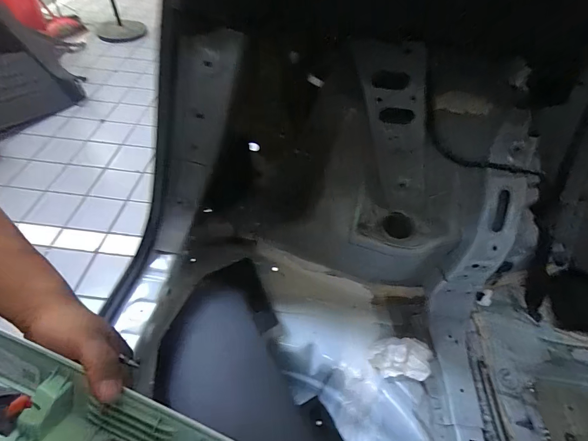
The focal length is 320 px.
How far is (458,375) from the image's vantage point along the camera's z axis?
70.0cm

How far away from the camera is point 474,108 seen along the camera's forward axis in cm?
60.3

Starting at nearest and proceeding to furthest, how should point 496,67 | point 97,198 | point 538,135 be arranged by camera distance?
1. point 496,67
2. point 538,135
3. point 97,198

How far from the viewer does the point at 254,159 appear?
0.91 meters

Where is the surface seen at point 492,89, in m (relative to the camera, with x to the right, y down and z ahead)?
(0.354, -0.233, 0.573)

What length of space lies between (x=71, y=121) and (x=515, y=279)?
8.489ft

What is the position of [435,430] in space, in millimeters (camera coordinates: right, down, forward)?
(284, 422, 646)

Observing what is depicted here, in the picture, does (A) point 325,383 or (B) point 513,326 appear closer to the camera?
(A) point 325,383

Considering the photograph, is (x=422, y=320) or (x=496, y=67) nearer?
(x=496, y=67)

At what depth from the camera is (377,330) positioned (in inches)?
30.57

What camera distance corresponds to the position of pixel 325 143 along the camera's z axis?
2.807ft

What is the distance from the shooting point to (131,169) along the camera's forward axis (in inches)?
71.41

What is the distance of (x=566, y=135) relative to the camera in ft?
1.95

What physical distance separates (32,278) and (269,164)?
66.7 cm

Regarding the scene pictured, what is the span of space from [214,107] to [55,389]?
1.271 ft

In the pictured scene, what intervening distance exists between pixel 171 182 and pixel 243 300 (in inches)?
12.33

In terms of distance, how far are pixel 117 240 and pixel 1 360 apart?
1391 mm

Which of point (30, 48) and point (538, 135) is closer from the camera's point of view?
point (538, 135)

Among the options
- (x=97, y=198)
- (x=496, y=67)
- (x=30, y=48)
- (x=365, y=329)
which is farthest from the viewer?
(x=30, y=48)

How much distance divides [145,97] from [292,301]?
6.818 feet

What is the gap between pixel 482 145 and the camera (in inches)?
24.91

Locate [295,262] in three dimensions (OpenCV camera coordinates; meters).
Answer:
(0.004, 0.111, 0.852)

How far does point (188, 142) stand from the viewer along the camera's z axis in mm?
550
